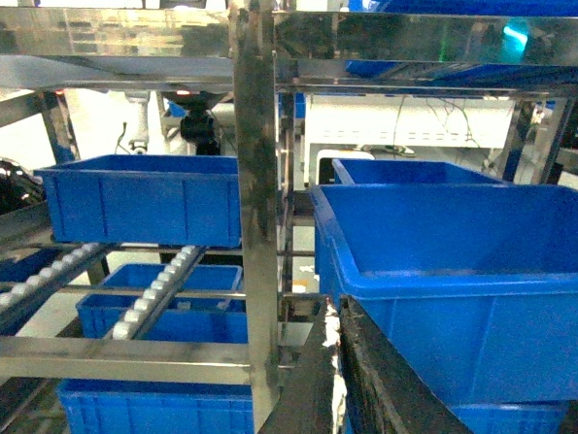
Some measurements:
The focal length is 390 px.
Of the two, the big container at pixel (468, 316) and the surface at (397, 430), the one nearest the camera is the surface at (397, 430).
